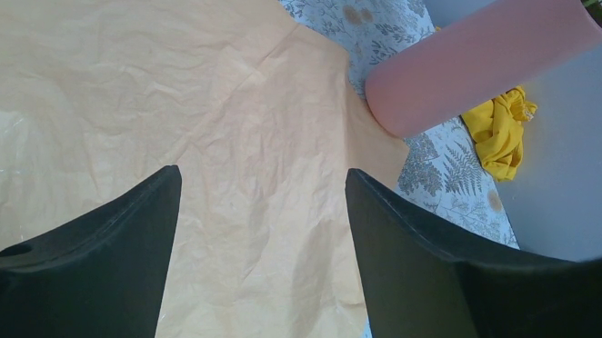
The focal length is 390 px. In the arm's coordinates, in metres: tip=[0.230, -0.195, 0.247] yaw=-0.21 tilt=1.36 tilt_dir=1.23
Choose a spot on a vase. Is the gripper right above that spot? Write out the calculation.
Vase: pixel (535, 27)
Where the gripper would land: (118, 252)
Error right in the image ≈ 0.332 m
Error up in the image ≈ 0.225 m
Image right, in the arm's axes = (cos(yaw), sin(yaw)) = (cos(-0.21), sin(-0.21)) = (0.978, -0.208)
Image up, in the arm's axes = (-sin(yaw), cos(yaw)) = (0.208, 0.978)
Move = error right · image right + error up · image up = 0.332 · (0.978, -0.208) + 0.225 · (0.208, 0.978) = (0.371, 0.151) m
New position = tip + move = (0.230, -0.195) + (0.371, 0.151) = (0.601, -0.044) m
Length of the move = √(0.371² + 0.151²) = 0.401 m
Lined up (within 0.02 m)? 0.401 ≥ 0.02, so no
